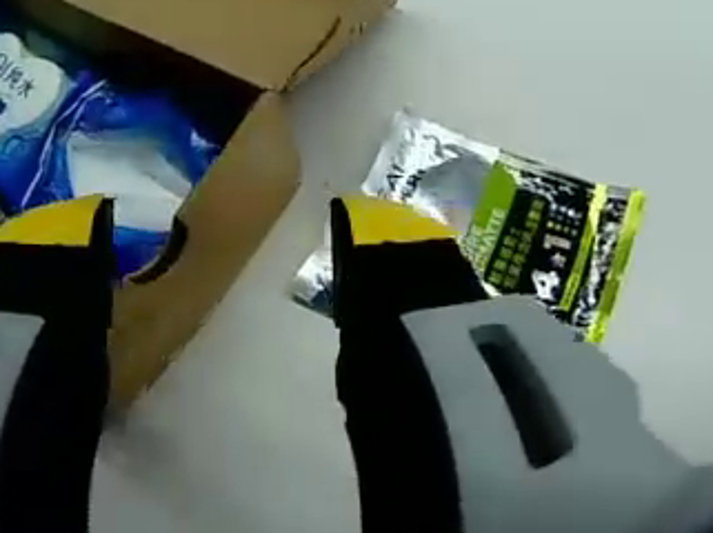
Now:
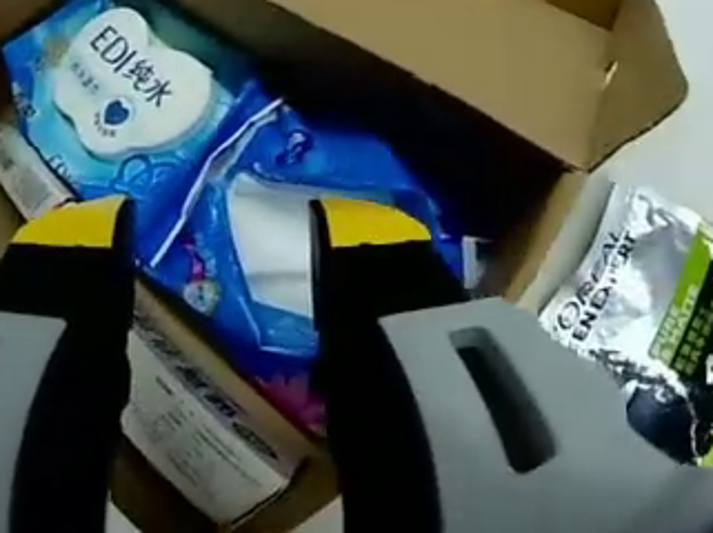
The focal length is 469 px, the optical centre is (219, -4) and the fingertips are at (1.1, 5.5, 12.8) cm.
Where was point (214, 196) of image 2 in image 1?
[59, 152]
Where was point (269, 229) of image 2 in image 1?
[107, 171]
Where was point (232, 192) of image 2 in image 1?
[70, 146]
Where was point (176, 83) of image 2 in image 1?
[38, 80]
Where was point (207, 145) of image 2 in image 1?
[53, 117]
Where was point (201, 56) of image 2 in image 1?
[55, 60]
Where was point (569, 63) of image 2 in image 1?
[317, 27]
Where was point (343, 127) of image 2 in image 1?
[143, 92]
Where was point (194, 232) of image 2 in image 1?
[48, 178]
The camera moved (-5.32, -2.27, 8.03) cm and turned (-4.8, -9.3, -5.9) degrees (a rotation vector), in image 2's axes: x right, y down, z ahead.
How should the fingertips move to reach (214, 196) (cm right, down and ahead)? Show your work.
Match in image 1: (59, 152)
Lens distortion: noticeable, but triangulation still works here
With the camera's turn undone = (59, 152) rotated by (4.8, 9.3, 5.9) degrees = (131, 92)
Disparity in y = 92 - 196 = -104 px
Pixels from centre = 92 - (-4) = 96 px
Depth = (focal length * move down - pixels from centre * move ahead) / disparity = (469 * (-2.27) - 96 * 8.03) / (-104) = (-1064.63 - 770.88) / (-104) = -1835.51 / (-104) = 17.6 cm
Right of the camera ~ -0.2 cm
Down from the camera ~ 8.0 cm
From the fingertips = (right, down, depth) - fingertips = (-0.2, 8.0, 17.6) - (1.1, 5.5, 12.8) = (-1.3, 2.5, 4.8) cm
Is that point where the fingertips would close? no
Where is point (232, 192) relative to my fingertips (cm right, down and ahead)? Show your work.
Match in image 1: (70, 146)
Lens distortion: noticeable, but triangulation still works here
With the camera's turn undone = (70, 146) rotated by (4.8, 9.3, 5.9) degrees = (141, 88)
Disparity in y = 88 - 192 = -104 px
Pixels from centre = 88 - (-4) = 92 px
Depth = (focal length * move down - pixels from centre * move ahead) / disparity = (469 * (-2.27) - 92 * 8.03) / (-104) = (-1064.63 - 738.76) / (-104) = -1803.39 / (-104) = 17.3 cm
Right of the camera ~ 0.5 cm
Down from the camera ~ 7.7 cm
From the fingertips = (right, down, depth) - fingertips = (0.5, 7.7, 17.3) - (1.1, 5.5, 12.8) = (-0.6, 2.2, 4.5) cm
Is that point where the fingertips would close? no
